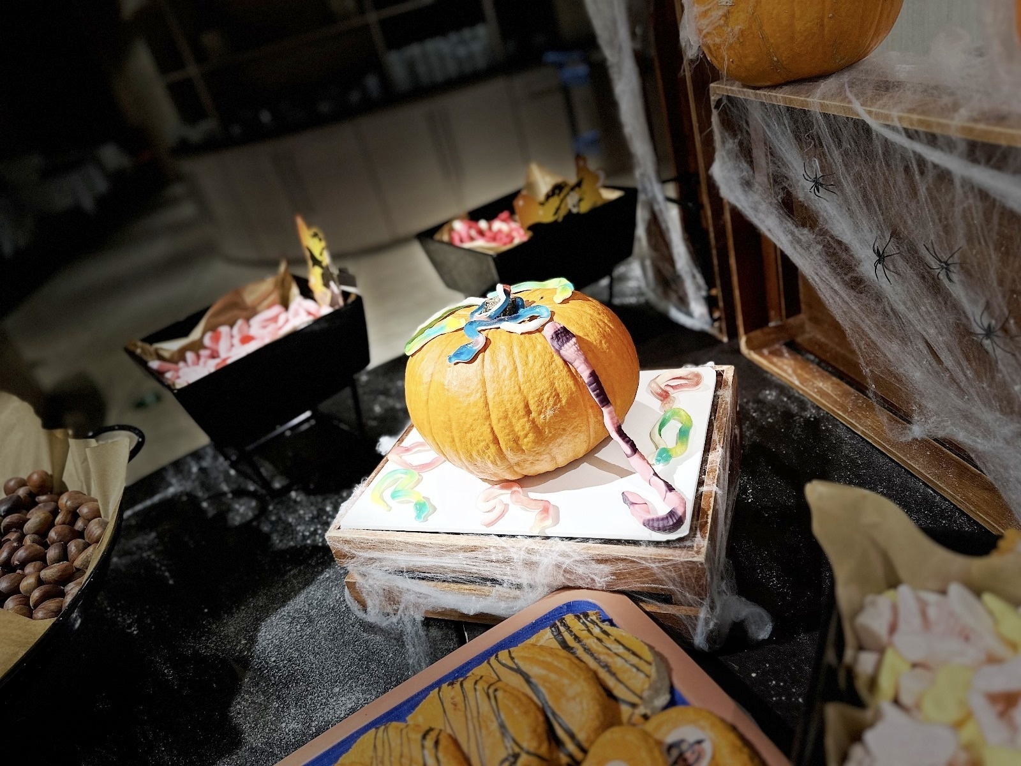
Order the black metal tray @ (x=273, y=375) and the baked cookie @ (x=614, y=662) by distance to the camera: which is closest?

the baked cookie

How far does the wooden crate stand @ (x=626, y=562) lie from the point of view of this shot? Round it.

around 28in

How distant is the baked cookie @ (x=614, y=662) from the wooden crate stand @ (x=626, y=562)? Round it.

around 4in

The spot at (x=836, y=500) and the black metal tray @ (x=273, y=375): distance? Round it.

around 28in

